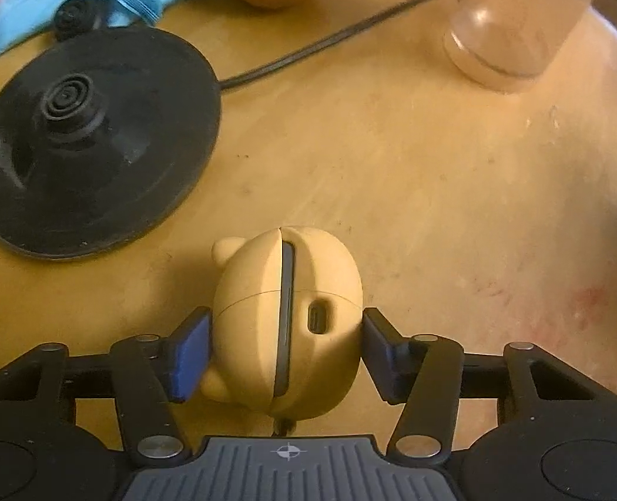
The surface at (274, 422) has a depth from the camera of 153 mm.
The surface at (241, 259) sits 131 mm from the camera.
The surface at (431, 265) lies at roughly 180 mm from the camera.
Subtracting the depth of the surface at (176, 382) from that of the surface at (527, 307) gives 83 mm.
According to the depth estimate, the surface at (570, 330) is 172 mm from the camera.
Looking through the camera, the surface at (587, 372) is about 166 mm away.
